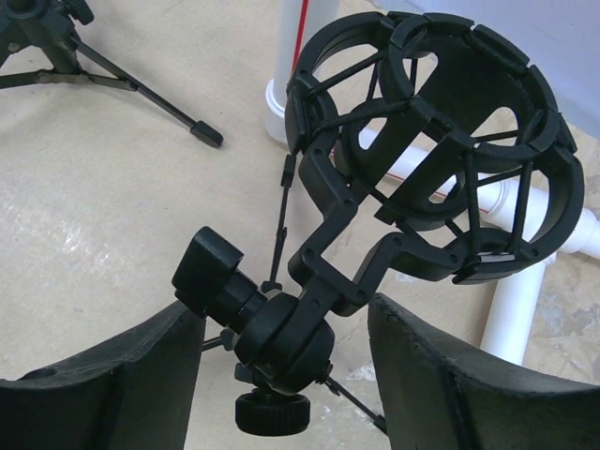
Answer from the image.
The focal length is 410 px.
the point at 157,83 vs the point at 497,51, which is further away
the point at 157,83
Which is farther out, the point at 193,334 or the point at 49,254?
the point at 49,254
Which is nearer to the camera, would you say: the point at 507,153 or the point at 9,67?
the point at 507,153
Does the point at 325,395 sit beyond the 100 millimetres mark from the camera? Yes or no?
yes
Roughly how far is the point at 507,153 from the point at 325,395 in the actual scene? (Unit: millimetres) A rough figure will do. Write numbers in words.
two hundred five millimetres
